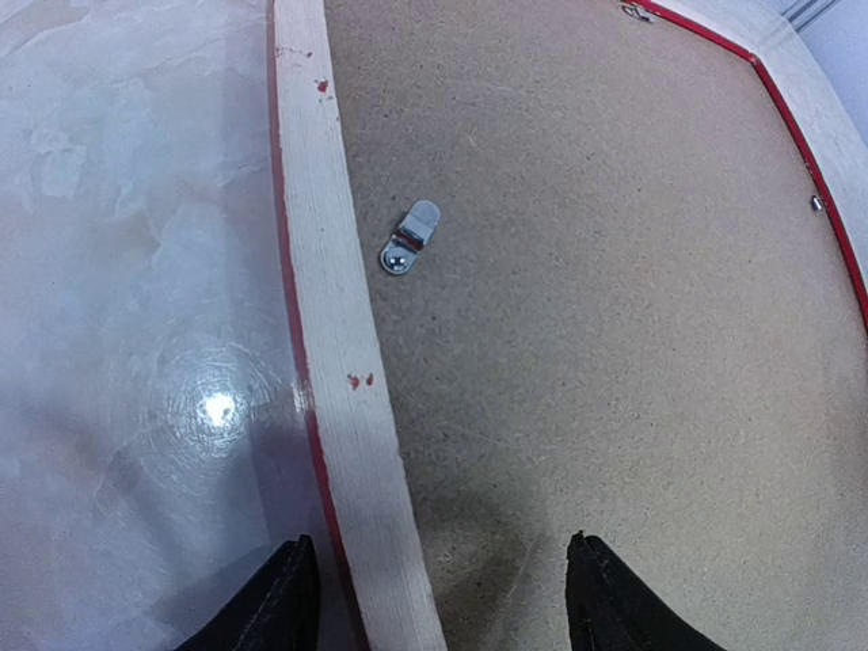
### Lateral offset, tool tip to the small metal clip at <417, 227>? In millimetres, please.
Left by 6 mm.

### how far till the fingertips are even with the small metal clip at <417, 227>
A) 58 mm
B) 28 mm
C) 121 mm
A

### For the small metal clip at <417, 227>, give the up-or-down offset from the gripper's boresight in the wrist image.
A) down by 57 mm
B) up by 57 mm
B

